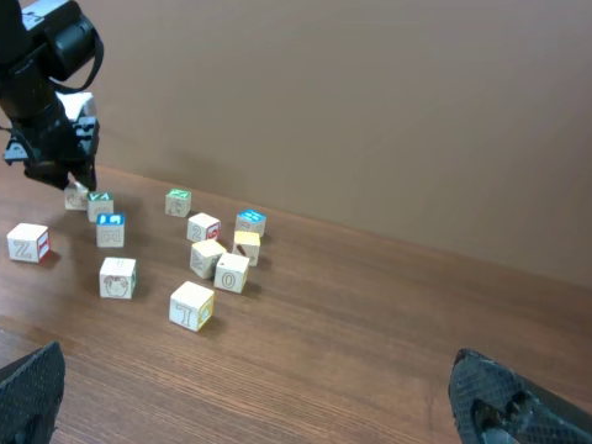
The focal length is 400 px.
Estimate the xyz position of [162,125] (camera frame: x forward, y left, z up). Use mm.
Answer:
(631, 218, 157)

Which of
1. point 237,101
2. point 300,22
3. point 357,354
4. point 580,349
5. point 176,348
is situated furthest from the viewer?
point 237,101

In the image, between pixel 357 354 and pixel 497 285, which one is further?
pixel 497 285

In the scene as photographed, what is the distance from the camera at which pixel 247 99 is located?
59.1cm

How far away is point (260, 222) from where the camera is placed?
52.3 cm

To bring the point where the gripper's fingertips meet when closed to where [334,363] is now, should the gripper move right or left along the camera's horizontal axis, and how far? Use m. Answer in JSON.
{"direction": "right", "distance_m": 0.043}

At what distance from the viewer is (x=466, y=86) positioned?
53.3 centimetres

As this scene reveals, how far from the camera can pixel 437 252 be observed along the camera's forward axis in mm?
612

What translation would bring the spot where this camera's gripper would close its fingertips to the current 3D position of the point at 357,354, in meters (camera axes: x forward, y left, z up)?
(0.283, -0.065, -0.088)

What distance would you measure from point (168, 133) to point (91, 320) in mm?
375

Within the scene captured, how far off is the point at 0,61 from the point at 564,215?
2.233 feet

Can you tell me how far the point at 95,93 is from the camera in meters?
0.629

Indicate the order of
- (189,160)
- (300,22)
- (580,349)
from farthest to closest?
(189,160) → (300,22) → (580,349)

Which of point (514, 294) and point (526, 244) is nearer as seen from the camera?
point (514, 294)

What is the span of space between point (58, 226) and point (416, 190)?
0.487 m

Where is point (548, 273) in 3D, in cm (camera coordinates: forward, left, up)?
(60.6, -35.9, -7.3)

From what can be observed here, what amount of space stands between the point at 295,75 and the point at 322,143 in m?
0.104

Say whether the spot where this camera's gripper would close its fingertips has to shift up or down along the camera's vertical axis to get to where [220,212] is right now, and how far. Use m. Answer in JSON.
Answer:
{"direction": "up", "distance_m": 0.049}

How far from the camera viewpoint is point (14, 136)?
409mm

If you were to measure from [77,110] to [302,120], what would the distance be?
303mm

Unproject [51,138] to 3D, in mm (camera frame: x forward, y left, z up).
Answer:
(415, 270, 92)

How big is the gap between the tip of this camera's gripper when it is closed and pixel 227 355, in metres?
0.264

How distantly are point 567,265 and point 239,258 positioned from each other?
18.57 inches

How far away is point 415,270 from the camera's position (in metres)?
0.548

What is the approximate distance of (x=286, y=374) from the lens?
0.337m

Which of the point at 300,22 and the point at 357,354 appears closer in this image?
the point at 357,354

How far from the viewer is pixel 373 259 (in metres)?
0.550
